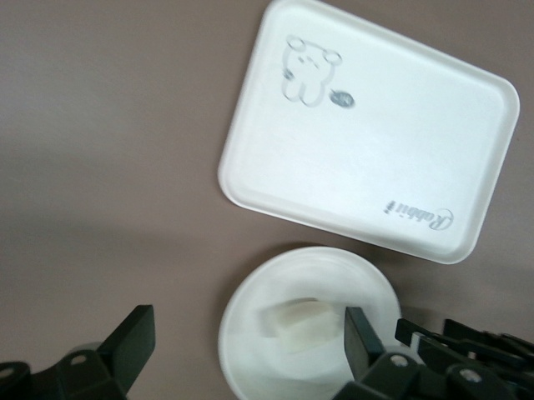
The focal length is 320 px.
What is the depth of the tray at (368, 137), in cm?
34.5
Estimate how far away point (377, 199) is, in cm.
36.2
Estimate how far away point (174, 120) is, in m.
0.32
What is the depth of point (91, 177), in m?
0.31
